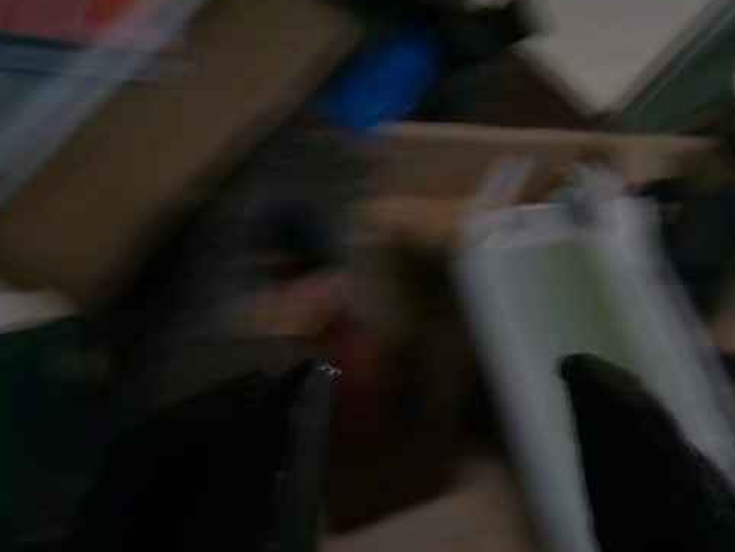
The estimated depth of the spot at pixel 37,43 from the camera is 0.14 metres.
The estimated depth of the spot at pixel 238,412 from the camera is 0.09 metres.
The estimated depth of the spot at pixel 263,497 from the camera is 0.07 metres.
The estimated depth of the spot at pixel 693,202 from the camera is 0.25 metres.
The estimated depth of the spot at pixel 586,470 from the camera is 0.09 metres.
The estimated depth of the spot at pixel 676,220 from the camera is 0.25 metres.
